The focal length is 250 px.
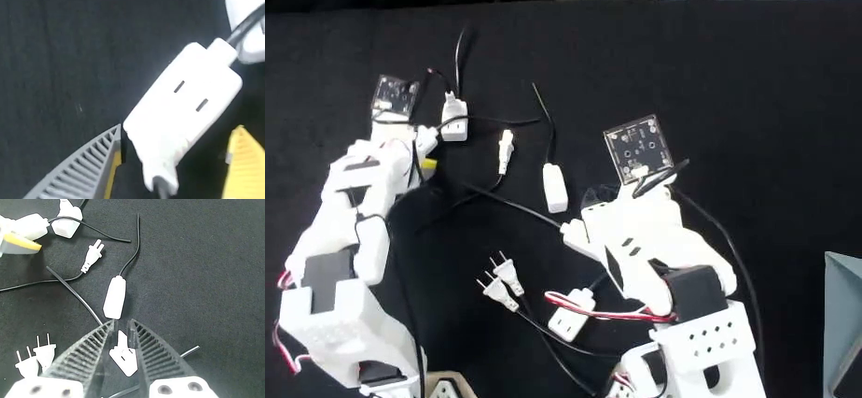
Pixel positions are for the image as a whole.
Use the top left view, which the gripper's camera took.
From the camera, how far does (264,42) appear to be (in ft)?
0.32

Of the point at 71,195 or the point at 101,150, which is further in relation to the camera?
the point at 101,150

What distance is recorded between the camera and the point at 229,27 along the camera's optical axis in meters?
0.12

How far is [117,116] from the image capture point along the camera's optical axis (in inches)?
5.14

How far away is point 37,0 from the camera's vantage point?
0.15 metres

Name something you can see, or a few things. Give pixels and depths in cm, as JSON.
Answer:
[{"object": "white socket", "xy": [187, 103], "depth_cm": 9.9}]

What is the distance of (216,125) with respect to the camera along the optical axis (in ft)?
0.39

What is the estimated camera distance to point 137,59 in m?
0.13

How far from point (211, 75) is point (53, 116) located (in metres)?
0.09

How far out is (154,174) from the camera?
90 mm

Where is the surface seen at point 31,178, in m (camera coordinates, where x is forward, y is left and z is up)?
(0.139, 0.055, -0.043)

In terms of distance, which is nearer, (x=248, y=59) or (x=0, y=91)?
(x=248, y=59)

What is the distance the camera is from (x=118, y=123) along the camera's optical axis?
13.0cm

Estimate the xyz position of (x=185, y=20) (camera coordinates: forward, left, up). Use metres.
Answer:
(0.126, -0.027, 0.041)

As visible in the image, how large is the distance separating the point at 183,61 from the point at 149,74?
30 mm

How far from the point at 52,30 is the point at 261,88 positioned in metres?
0.12

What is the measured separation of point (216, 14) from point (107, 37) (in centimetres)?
5.8

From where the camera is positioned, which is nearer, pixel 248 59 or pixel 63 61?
pixel 248 59
